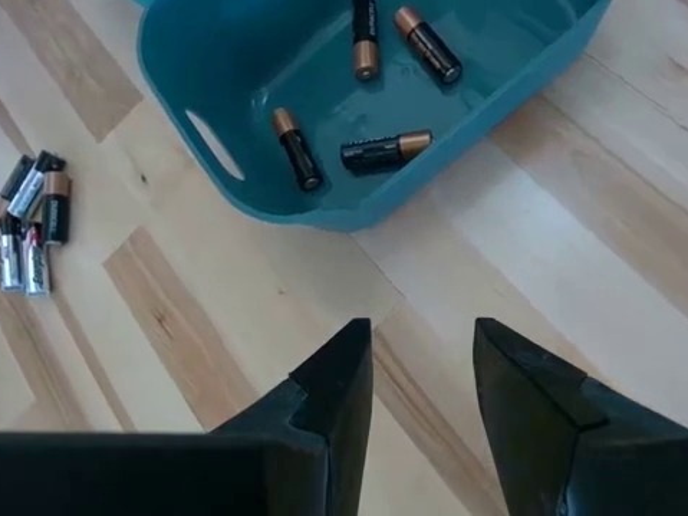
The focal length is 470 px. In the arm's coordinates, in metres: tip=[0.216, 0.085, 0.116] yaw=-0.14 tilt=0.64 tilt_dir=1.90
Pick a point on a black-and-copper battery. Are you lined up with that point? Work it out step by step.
Black-and-copper battery: at (309, 178)
Spot straight below the gripper: (482, 350)
Error right in the picture ≈ -0.086 m
Error up in the picture ≈ 0.091 m
Picture right, in the arm's axes = (cos(yaw), sin(yaw)) = (cos(-0.14), sin(-0.14)) = (0.990, -0.140)
Picture up, in the arm's axes = (-sin(yaw), cos(yaw)) = (0.140, 0.990)
Move = error right × picture right + error up × picture up = -0.086 × (0.990, -0.140) + 0.091 × (0.140, 0.990) = (-0.072, 0.102) m
Target = tip + move = (0.216, 0.085) + (-0.072, 0.102) = (0.144, 0.187) m
Length of the move = √((-0.072)² + 0.102²) = 0.125 m
Lined up (within 0.02 m)? 0.125 ≥ 0.02, so no
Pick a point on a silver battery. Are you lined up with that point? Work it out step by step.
Silver battery: at (35, 272)
Spot straight below the gripper: (482, 350)
Error right in the picture ≈ -0.282 m
Error up in the picture ≈ 0.050 m
Picture right, in the arm's axes = (cos(yaw), sin(yaw)) = (cos(-0.14), sin(-0.14)) = (0.990, -0.140)
Picture up, in the arm's axes = (-sin(yaw), cos(yaw)) = (0.140, 0.990)
Move = error right × picture right + error up × picture up = -0.282 × (0.990, -0.140) + 0.050 × (0.140, 0.990) = (-0.272, 0.089) m
Target = tip + move = (0.216, 0.085) + (-0.272, 0.089) = (-0.056, 0.174) m
Length of the move = √((-0.272)² + 0.089²) = 0.286 m
Lined up (within 0.02 m)? 0.286 ≥ 0.02, so no
